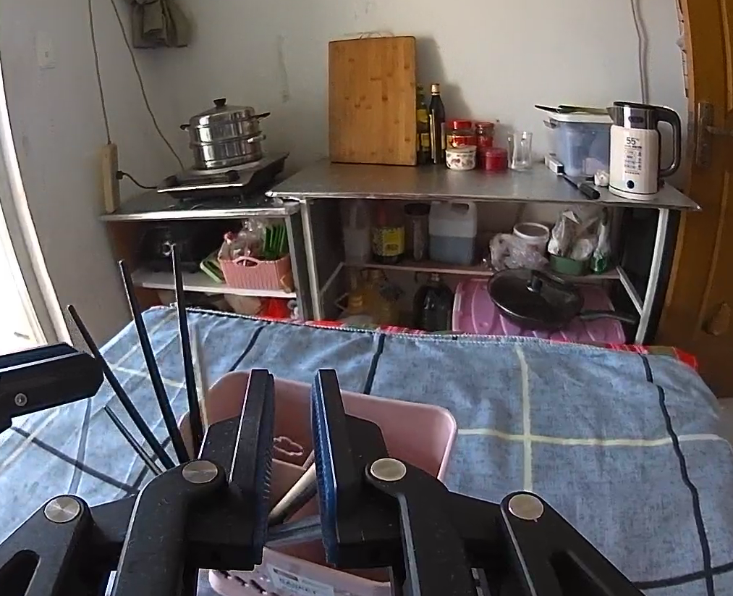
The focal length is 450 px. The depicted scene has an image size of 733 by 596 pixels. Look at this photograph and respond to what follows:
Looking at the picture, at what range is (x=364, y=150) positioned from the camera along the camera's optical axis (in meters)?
1.445

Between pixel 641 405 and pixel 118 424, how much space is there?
54.1 cm

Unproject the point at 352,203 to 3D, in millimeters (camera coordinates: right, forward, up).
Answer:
(-45, 1458, 311)

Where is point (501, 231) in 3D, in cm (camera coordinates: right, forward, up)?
(47.4, 149.6, 22.3)

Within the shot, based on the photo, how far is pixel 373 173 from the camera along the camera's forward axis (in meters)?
1.327

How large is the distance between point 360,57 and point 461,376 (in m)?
1.242

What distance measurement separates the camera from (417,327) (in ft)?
5.428

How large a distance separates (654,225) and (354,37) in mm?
1135

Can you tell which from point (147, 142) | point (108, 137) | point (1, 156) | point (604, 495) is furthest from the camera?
point (147, 142)

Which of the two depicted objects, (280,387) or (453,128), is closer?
(280,387)

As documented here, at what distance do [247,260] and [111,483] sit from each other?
0.985 m

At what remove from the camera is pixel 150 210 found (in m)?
1.276

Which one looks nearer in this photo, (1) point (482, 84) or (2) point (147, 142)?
(1) point (482, 84)

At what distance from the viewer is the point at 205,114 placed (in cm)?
124.4

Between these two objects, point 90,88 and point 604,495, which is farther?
point 90,88

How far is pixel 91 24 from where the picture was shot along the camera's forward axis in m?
1.073

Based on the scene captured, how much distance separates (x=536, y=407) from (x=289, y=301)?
1.201 m

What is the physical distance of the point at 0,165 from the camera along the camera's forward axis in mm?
943

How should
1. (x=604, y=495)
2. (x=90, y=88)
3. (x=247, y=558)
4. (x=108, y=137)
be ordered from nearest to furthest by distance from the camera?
(x=247, y=558) → (x=604, y=495) → (x=90, y=88) → (x=108, y=137)

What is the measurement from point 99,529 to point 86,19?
1.625 meters

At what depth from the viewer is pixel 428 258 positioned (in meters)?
1.518

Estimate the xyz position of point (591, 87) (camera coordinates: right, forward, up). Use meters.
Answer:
(0.783, 1.232, 0.671)

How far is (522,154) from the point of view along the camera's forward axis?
4.345ft
